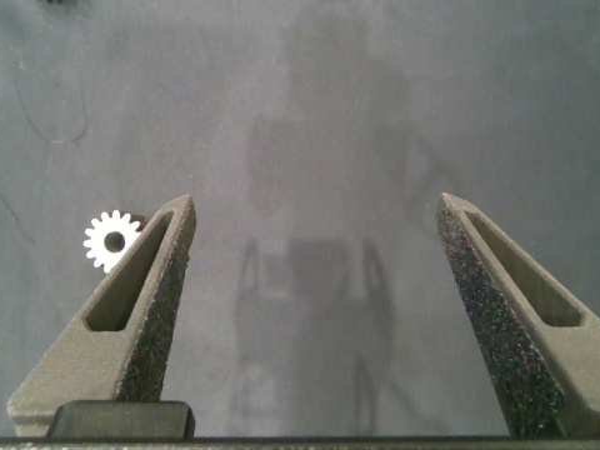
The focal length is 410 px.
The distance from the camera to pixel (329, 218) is 290 mm.
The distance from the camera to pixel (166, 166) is 288 mm.
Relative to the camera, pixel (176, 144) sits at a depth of 289 mm.
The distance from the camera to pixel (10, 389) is 283 mm.
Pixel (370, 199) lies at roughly 290 mm from the camera.
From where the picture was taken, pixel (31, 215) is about 286 mm away.
